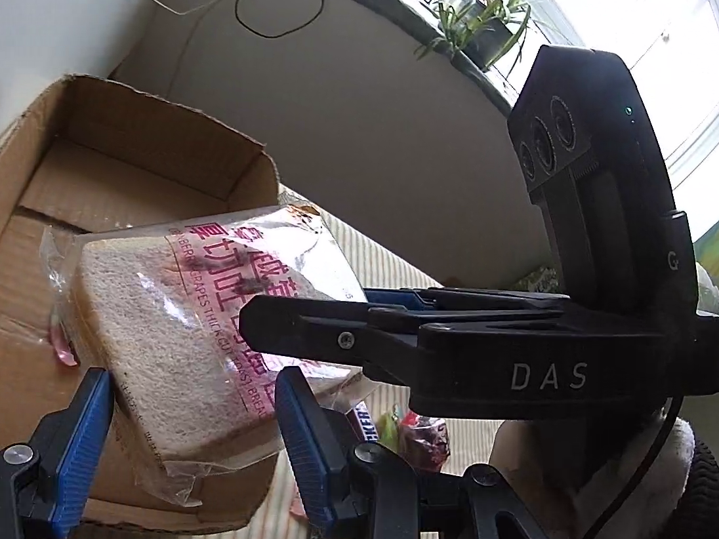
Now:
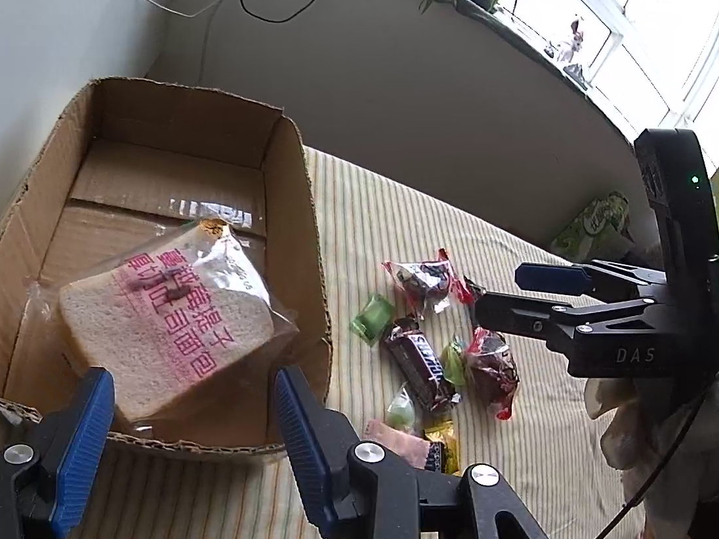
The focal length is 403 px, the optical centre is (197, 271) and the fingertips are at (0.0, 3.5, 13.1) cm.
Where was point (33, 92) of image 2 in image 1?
out of view
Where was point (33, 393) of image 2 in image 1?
out of view
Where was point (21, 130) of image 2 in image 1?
out of view
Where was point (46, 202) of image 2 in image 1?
out of view
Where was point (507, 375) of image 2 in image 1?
[439, 448]
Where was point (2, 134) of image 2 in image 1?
out of view
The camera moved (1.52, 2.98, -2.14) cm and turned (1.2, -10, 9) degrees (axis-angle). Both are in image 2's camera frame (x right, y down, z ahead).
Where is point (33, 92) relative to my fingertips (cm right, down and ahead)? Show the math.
Match in image 1: out of view, so can't triangulate
Depth ~ 26.4 cm
Right of the camera ~ -12.4 cm
Down from the camera ~ -13.5 cm
Offset = (right, down, depth) - fingertips = (-12.4, -13.5, 26.4) - (0.0, 3.5, 13.1) = (-12.4, -17.0, 13.3) cm
Between the fingers? no
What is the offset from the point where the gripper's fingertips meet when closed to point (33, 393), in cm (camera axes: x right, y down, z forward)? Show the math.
Match in image 1: out of view, so can't triangulate
Depth ~ 19.9 cm
Right of the camera ~ -8.9 cm
Down from the camera ~ 6.6 cm
Offset = (right, down, depth) - fingertips = (-8.9, 6.6, 19.9) - (0.0, 3.5, 13.1) = (-8.9, 3.1, 6.8) cm
Between the fingers? no
